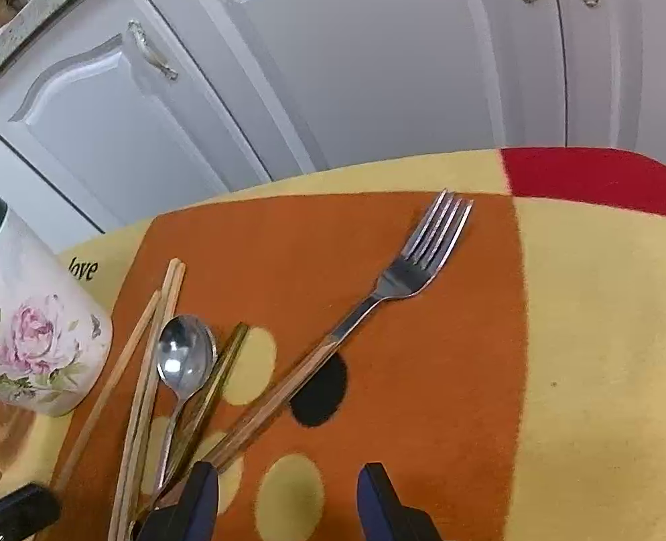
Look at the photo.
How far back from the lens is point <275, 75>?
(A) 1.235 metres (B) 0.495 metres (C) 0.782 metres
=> B
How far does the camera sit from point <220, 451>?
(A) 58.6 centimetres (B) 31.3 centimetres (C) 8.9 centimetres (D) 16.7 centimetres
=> D
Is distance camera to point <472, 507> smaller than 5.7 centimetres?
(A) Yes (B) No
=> B
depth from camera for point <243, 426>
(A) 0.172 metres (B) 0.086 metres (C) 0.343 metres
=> A
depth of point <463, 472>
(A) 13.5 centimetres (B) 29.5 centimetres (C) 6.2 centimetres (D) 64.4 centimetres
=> A
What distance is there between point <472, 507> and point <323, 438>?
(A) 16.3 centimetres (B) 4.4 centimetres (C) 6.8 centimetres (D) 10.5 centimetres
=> C
